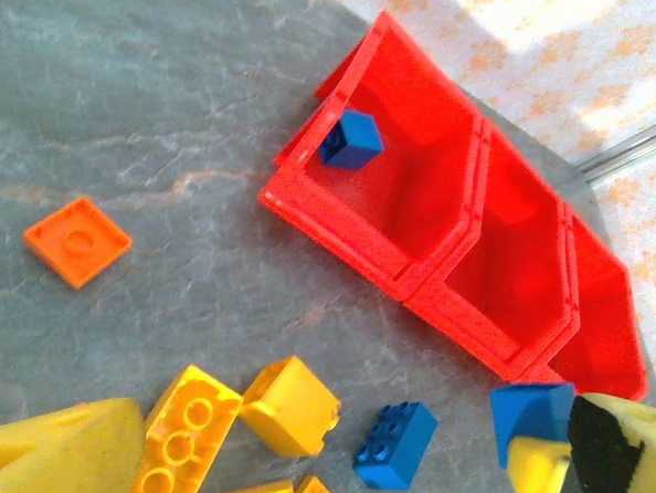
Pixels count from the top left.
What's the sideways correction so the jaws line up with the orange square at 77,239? Left 13.0cm
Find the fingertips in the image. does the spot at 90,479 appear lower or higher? Lower
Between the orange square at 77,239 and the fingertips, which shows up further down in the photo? The fingertips
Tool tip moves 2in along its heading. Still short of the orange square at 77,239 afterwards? Yes
